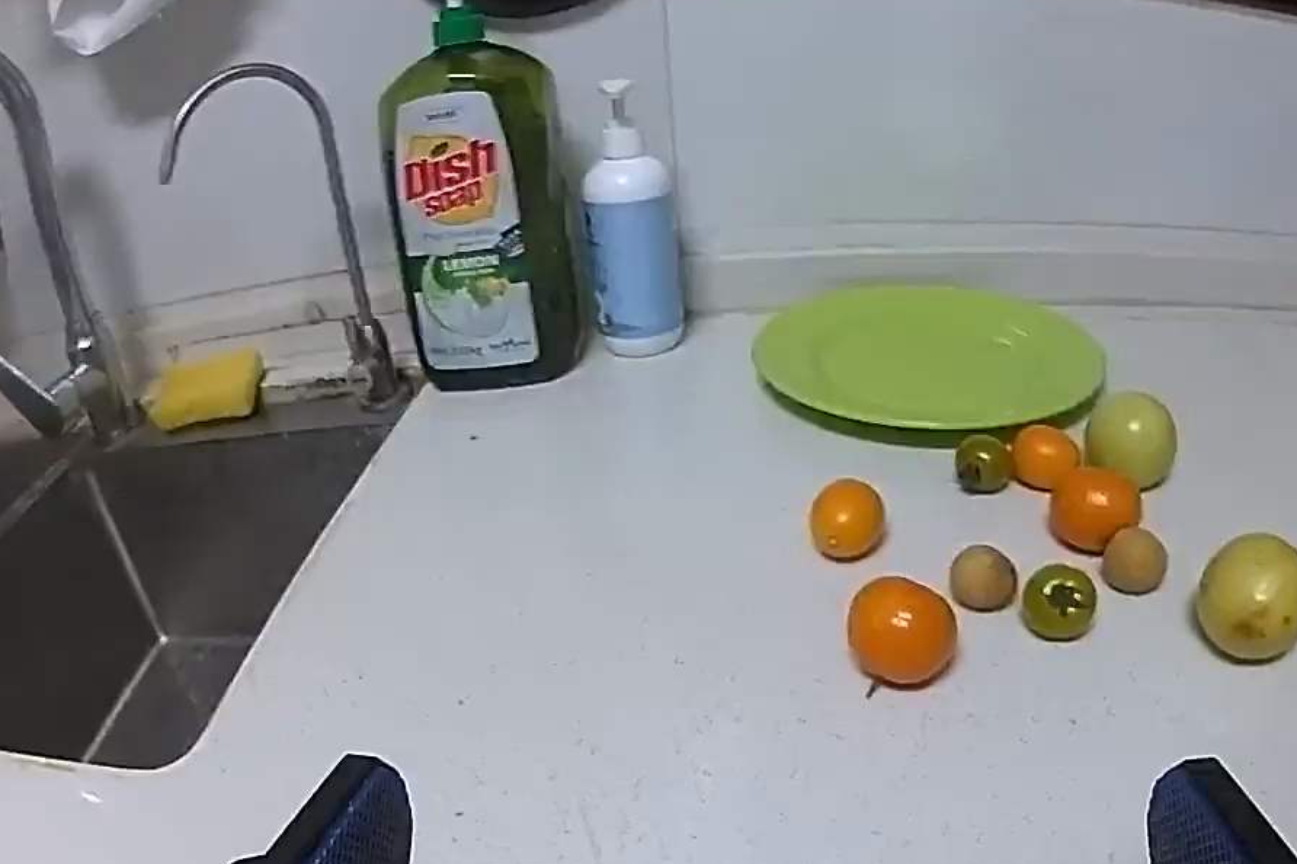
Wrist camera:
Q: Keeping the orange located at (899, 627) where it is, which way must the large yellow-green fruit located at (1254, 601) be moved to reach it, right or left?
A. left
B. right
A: A
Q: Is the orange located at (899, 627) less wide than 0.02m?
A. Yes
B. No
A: B
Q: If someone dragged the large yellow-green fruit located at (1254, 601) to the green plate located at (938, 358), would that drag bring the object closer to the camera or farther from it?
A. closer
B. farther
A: B
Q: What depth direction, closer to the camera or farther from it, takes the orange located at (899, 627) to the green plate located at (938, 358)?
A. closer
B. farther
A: B
